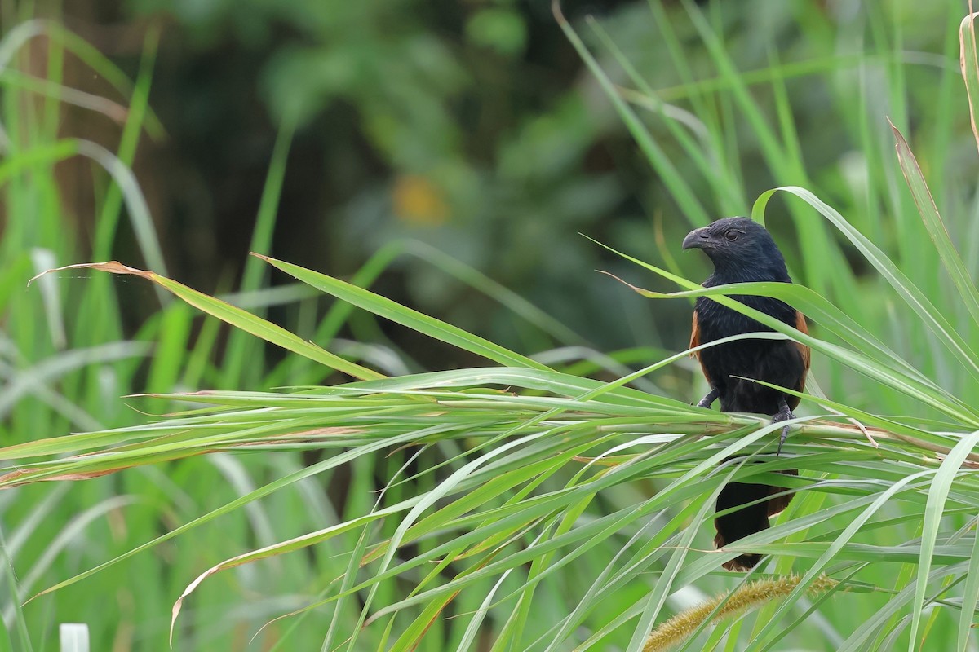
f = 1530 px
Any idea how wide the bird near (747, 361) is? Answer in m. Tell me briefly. 0.09 m wide.
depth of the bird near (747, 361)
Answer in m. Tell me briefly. I'd estimate 1.31 m.
